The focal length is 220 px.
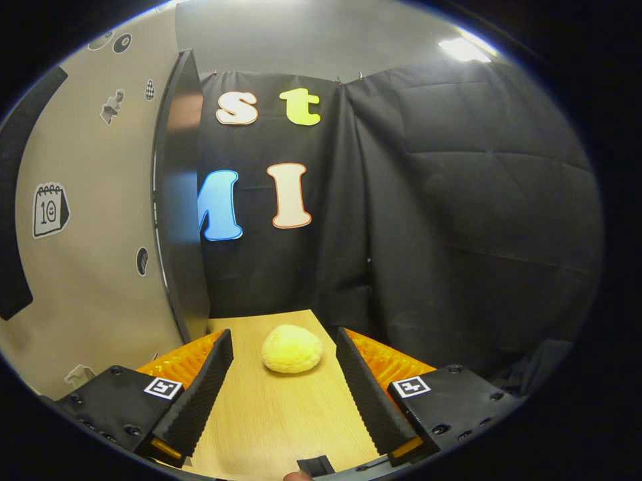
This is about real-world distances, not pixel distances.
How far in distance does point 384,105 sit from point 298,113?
0.384 metres

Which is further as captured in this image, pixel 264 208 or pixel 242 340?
pixel 264 208

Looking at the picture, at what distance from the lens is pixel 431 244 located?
67.6cm

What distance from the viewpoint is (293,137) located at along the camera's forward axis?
77.8cm

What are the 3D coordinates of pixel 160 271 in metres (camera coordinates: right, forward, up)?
(-0.254, 0.265, -0.057)

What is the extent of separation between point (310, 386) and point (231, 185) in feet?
2.446

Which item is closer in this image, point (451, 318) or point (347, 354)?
point (347, 354)

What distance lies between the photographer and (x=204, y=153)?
63.2 cm

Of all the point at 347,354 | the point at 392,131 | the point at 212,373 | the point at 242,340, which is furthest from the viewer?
the point at 392,131

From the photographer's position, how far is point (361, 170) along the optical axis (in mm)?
848

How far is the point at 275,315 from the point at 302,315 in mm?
105

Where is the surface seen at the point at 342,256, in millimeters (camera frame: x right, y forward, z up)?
(88, 844, -71)

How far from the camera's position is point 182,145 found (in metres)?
0.350

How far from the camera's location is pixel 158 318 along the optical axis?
22.6cm

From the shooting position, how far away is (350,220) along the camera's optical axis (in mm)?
842

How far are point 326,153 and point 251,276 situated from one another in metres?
0.640

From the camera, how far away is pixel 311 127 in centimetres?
80.9
